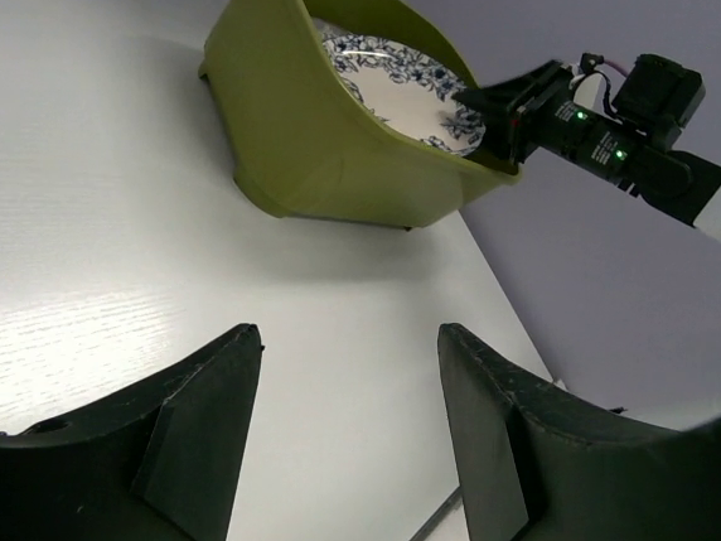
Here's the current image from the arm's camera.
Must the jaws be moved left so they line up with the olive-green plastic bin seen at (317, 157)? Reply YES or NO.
YES
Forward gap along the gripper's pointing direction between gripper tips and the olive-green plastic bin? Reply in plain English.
Along where the gripper points, the separation between its tips and the olive-green plastic bin is 0.292 m.
